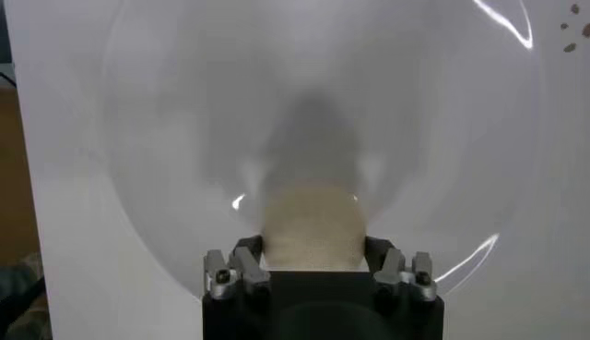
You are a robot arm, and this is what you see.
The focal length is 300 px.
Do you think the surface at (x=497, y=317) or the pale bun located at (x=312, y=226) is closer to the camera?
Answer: The pale bun located at (x=312, y=226) is nearer the lens.
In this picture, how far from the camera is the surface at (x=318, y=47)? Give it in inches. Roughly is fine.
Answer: Maybe 9 in.
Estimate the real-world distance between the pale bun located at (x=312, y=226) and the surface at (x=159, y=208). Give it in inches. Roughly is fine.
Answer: It's about 5 in.
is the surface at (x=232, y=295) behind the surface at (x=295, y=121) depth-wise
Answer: No
